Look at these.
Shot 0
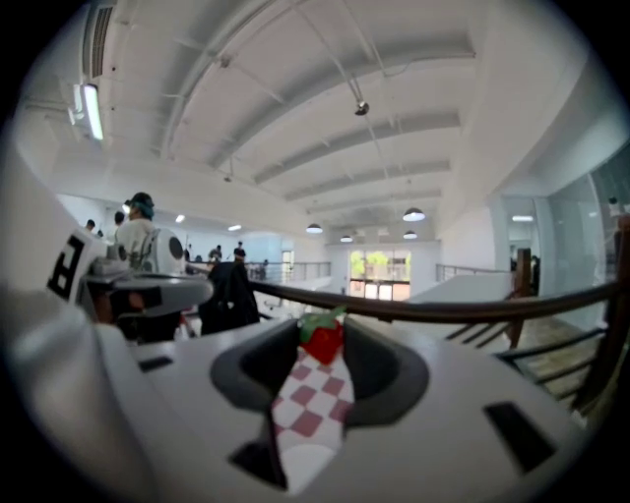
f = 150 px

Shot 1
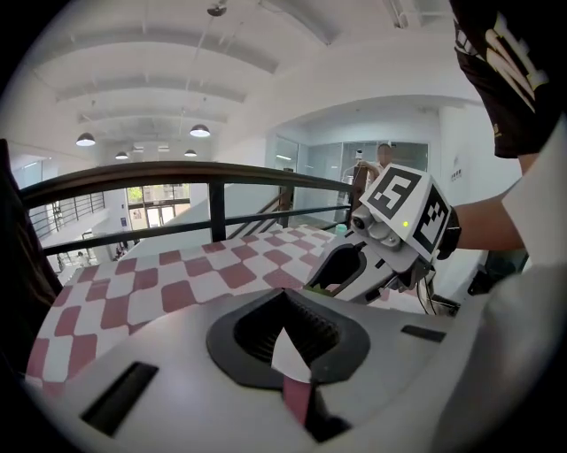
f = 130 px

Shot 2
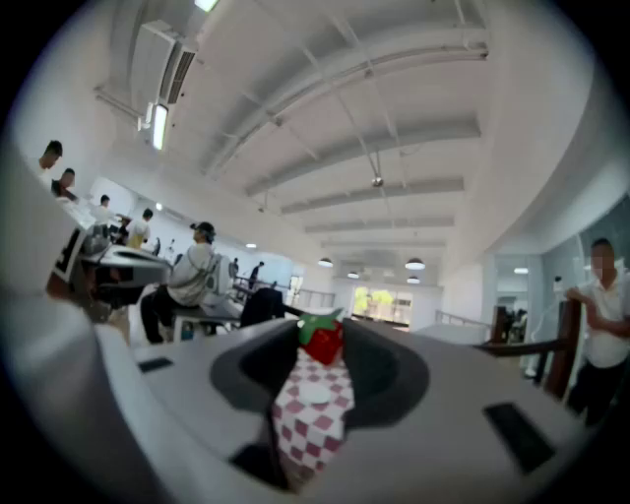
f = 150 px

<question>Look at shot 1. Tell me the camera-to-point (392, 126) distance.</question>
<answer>7.3 feet</answer>
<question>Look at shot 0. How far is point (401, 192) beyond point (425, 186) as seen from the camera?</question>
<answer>2.4 feet</answer>
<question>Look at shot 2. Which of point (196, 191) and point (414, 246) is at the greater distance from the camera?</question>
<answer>point (414, 246)</answer>
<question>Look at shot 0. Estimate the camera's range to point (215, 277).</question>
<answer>2.7 feet</answer>
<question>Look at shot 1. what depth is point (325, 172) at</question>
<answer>13.4 feet</answer>
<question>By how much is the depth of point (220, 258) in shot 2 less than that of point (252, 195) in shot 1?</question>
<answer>3.1 feet</answer>
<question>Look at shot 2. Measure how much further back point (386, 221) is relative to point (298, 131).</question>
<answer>8.2 feet</answer>
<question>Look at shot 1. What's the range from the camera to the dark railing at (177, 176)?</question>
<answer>1.2 feet</answer>
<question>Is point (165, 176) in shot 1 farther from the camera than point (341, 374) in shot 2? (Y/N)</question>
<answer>N</answer>
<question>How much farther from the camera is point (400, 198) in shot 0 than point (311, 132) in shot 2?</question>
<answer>8.8 feet</answer>
